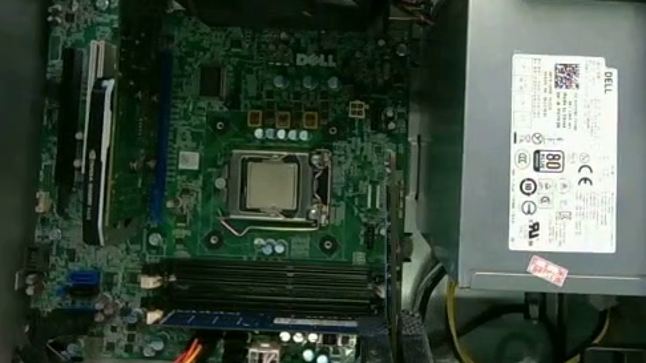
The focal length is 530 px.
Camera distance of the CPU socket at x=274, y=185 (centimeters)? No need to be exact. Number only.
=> 34
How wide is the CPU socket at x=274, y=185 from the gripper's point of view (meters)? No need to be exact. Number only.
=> 0.04
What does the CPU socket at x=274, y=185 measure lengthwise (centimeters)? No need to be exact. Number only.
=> 6
